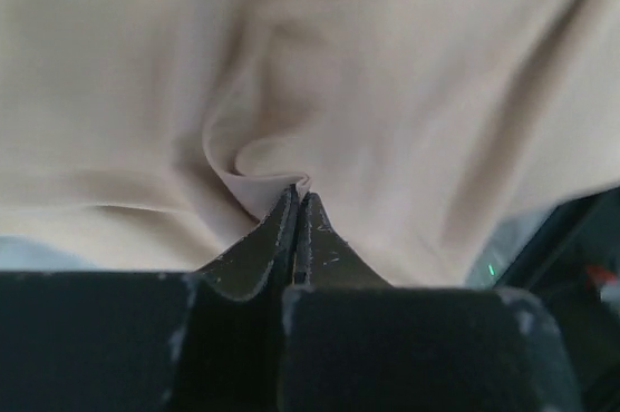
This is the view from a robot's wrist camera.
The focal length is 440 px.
What is the fingertip distance to the tan cloth at column 449, row 51 (centimeters)?
Answer:
around 9.2 centimeters
